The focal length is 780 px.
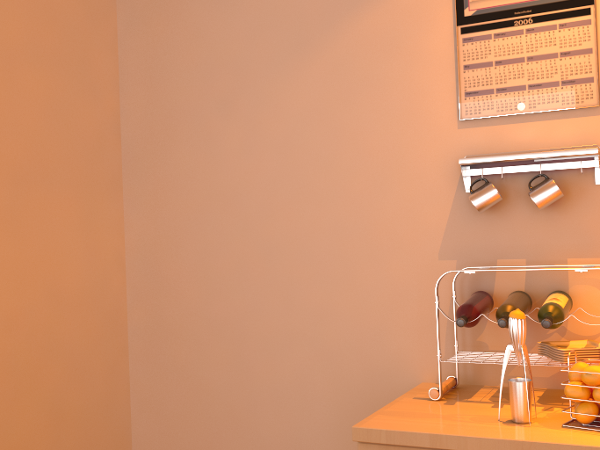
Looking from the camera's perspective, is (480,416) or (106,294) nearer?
(480,416)

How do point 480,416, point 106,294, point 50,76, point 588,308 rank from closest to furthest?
point 480,416, point 588,308, point 50,76, point 106,294

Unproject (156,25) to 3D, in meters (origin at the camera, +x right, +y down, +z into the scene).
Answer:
(-0.56, -0.78, 3.02)

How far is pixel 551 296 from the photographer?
2282mm

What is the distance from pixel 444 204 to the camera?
8.29ft

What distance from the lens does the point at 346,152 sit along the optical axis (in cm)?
267

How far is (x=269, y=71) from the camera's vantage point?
2.80m

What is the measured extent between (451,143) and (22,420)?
5.50 feet

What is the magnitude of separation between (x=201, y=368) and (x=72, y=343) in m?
0.48

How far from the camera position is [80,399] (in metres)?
2.82

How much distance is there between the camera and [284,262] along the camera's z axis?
278cm

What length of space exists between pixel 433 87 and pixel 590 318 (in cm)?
87

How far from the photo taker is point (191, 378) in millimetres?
2950

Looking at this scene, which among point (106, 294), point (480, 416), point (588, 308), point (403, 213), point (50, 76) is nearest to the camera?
point (480, 416)

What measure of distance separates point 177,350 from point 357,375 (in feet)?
2.43

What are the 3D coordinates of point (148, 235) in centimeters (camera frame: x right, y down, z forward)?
(-59, 4, 303)

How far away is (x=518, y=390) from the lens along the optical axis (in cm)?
197

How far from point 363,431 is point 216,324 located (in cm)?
104

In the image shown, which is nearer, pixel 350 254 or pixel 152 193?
pixel 350 254

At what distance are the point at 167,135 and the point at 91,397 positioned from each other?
102cm

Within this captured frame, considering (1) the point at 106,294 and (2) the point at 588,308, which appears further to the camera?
(1) the point at 106,294

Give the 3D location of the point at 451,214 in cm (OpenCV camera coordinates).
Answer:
(49, -4, 252)

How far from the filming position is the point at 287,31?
9.09ft
